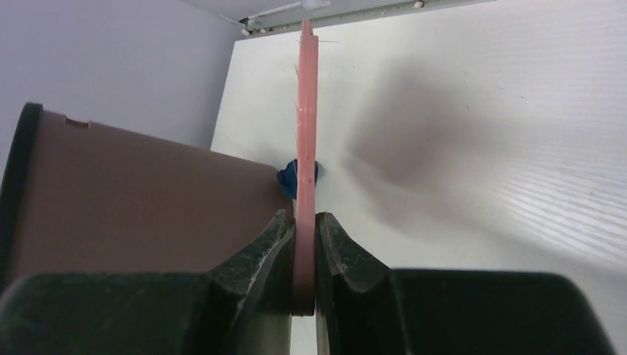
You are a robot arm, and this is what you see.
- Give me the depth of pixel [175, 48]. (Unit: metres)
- Maybe 0.568 m.
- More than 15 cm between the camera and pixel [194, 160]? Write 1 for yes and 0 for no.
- 1
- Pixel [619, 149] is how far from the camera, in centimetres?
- Approximately 15.8 cm.
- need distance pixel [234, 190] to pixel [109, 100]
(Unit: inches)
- About 13.5 in.
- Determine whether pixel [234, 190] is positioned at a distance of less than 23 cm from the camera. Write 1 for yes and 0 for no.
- 0
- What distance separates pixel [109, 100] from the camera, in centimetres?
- That's 53.1 cm.
